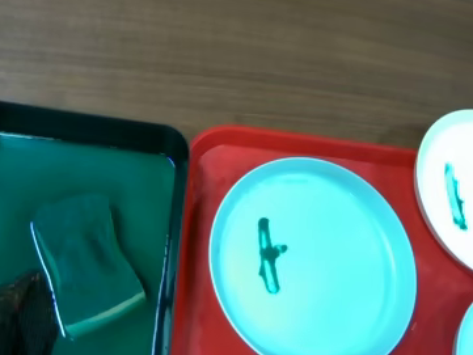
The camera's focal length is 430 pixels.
Input: Let me know the depth of the green sponge. I need it in inches.
Output: 11.8 in.
Input: the dark green tray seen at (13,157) less than 5 in from the end effector fingertips
(yes/no)
Output: No.
Input: Figure out the distance from the fingertips to the filmy plate seen at (313,275). I need it in inches.
Output: 11.2 in.
Input: Operator question: is the green sponge to the gripper's left in this view? (yes/no)
Output: Yes.
